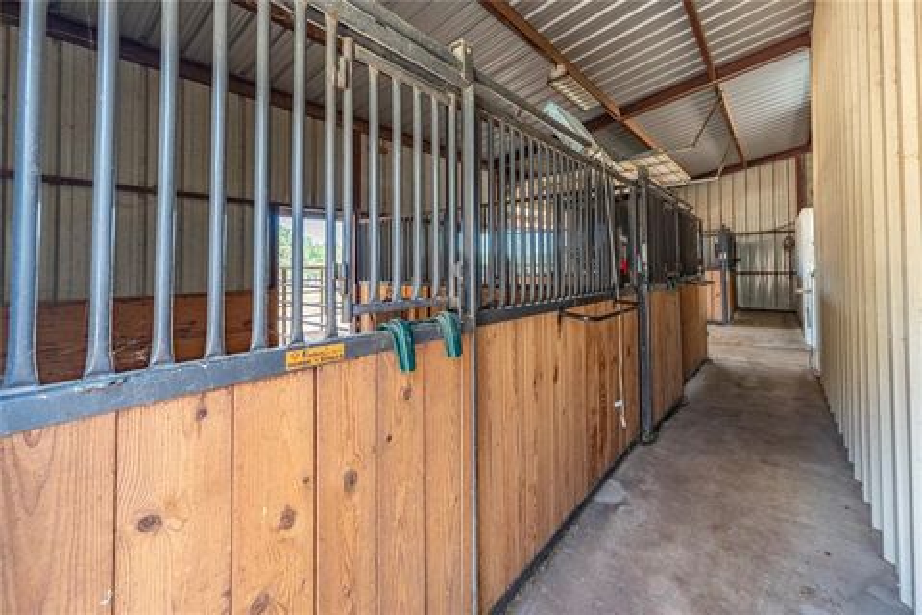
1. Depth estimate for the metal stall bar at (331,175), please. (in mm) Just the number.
1593
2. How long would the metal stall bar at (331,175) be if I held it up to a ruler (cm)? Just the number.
98.7
